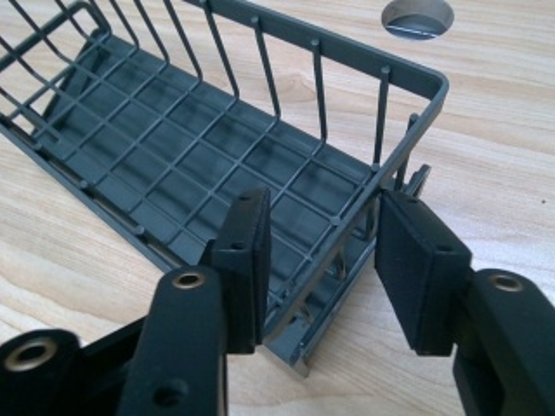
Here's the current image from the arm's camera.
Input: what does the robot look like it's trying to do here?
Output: it looks like it's getting ready to grip the edge of a dark wire rack.
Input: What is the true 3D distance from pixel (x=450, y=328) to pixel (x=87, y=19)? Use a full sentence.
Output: Pixel (x=87, y=19) lies at a distance from pixel (x=450, y=328) of about 370 mm.
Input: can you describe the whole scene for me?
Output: a dark grey-green wire rack with a tray under it sits on a pale wood-grain surface. two black gripper fingers reach in from the bottom of the view, around one corner of the rack. there's also a round, greyish hole or inset in the surface near the top right.
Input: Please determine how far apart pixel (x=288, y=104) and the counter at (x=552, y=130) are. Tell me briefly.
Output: From pixel (x=288, y=104) to the counter at (x=552, y=130) it is 155 mm.
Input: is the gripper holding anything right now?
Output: it doesn't look like it's gripping anything firmly, but its open fingers are on either side of the corner of a dark wire rack.
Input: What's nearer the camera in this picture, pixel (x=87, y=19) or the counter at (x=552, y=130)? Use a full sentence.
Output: The nearer to the camera, of pixel (x=87, y=19) and the counter at (x=552, y=130), is the counter at (x=552, y=130).
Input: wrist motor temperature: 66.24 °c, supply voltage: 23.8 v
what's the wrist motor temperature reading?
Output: 66.24 °c
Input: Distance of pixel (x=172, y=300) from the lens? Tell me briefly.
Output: The camera sees pixel (x=172, y=300) at a depth of 66 mm.
